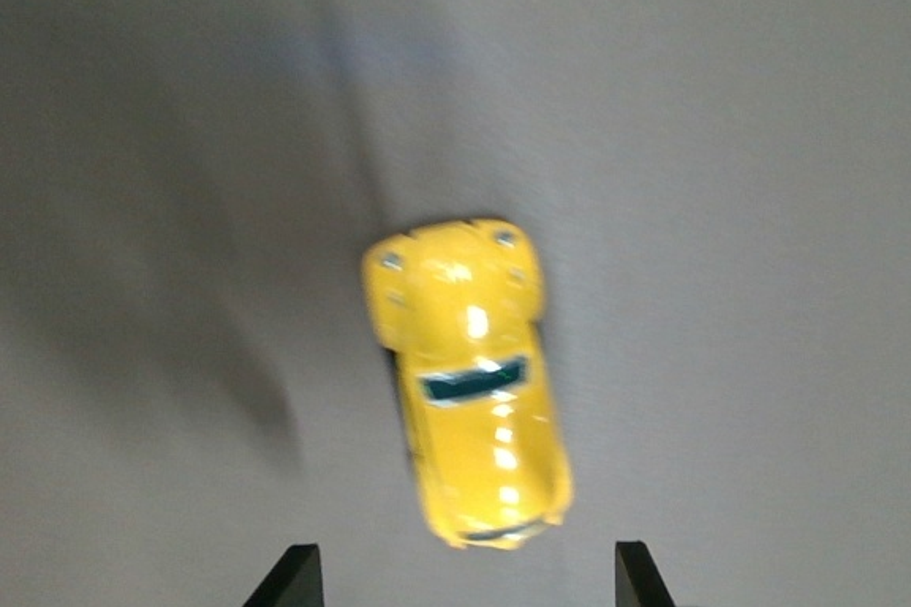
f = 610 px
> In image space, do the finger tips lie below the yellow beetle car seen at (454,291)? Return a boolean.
True
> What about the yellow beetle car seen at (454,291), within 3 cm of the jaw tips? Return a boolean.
False
